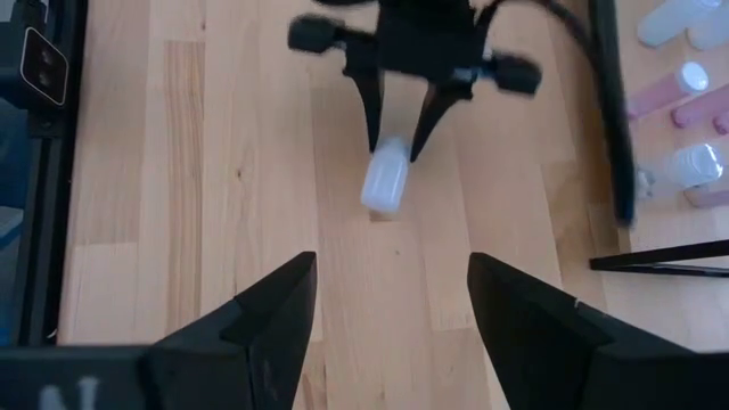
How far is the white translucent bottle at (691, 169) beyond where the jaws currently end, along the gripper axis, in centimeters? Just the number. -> 19.1
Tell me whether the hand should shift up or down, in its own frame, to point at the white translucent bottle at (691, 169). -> down
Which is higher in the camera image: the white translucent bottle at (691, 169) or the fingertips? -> the white translucent bottle at (691, 169)
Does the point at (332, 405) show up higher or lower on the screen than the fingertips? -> lower
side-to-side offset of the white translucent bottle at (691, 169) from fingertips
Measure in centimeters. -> right by 25.1
